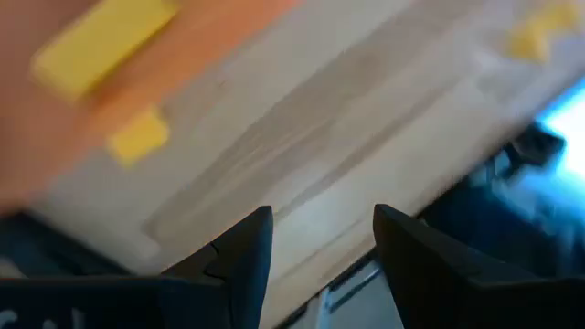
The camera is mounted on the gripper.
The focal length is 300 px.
The TCP reaches the small yellow block @ (137, 137) after a tool-frame translation of 11.4 centimetres left, 0.8 centimetres up and 9.1 centimetres forward.
